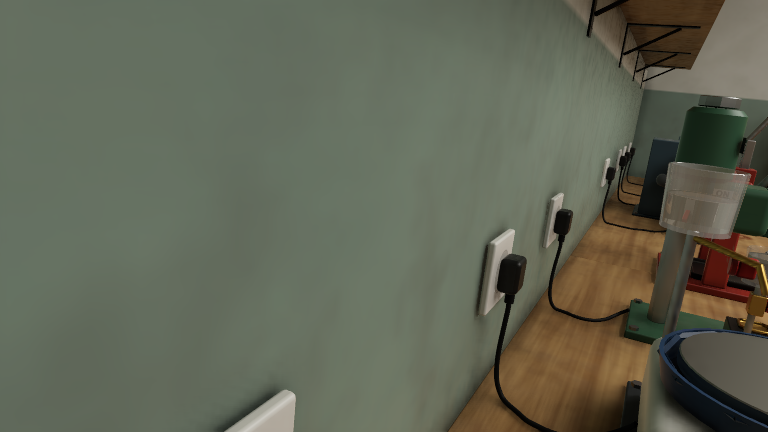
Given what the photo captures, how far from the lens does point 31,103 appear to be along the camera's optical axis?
0.465 ft

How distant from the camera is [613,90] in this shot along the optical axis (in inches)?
59.64

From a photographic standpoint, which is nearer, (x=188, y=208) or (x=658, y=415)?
(x=188, y=208)

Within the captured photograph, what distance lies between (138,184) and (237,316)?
80 millimetres

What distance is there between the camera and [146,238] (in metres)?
0.183

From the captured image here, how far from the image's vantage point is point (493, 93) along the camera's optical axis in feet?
1.658

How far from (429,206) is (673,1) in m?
1.008

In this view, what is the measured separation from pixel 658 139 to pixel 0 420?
2048 mm

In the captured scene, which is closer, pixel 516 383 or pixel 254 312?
pixel 254 312

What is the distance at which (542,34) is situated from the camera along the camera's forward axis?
632 millimetres

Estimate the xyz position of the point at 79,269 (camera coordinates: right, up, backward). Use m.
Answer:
(-0.090, -0.016, -0.163)

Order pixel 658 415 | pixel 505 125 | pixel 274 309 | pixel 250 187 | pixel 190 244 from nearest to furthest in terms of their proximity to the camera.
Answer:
pixel 190 244 < pixel 250 187 < pixel 274 309 < pixel 658 415 < pixel 505 125

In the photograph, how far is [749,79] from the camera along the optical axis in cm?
282.9

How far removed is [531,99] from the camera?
0.648 m

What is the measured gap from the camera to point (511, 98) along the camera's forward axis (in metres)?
0.566

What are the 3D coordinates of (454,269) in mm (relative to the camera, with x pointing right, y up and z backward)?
(65, -49, -505)

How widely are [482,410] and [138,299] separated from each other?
0.530m

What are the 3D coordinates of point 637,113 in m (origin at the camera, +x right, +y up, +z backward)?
(1.358, 0.549, -2.952)

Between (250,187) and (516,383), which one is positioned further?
(516,383)

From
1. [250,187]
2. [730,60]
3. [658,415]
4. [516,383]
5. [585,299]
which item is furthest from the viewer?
[730,60]

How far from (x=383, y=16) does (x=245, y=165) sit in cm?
12.8

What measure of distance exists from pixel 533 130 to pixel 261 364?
0.528 meters

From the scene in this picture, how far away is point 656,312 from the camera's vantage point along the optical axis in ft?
3.016
